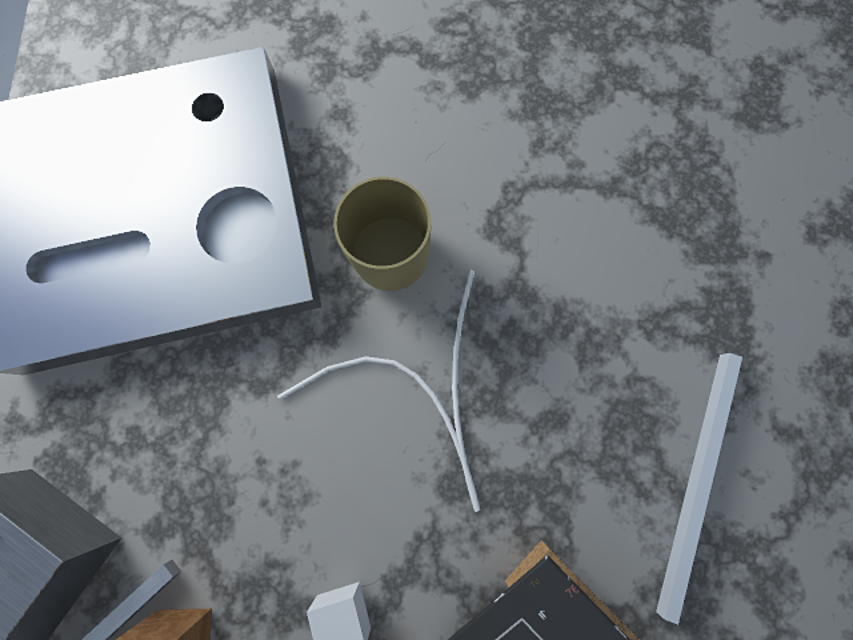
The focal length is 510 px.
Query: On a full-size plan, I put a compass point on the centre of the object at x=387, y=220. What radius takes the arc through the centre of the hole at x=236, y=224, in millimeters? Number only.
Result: 101
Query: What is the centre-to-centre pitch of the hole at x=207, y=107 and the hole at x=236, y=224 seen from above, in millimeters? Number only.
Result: 89
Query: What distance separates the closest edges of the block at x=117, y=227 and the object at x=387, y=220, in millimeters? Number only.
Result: 27
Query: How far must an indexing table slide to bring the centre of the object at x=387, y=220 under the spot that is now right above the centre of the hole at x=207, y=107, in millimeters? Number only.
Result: 160
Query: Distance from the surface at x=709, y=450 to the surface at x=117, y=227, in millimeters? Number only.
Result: 409
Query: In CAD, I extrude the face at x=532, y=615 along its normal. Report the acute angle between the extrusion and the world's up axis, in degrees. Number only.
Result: 20
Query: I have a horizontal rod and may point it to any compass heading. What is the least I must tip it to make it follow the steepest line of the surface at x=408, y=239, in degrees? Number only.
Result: 0
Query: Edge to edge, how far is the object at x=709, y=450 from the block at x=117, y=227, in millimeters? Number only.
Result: 267
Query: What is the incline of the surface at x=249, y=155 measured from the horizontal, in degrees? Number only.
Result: 0
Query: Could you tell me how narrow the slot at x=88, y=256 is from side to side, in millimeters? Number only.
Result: 23
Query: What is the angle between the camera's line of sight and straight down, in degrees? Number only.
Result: 10
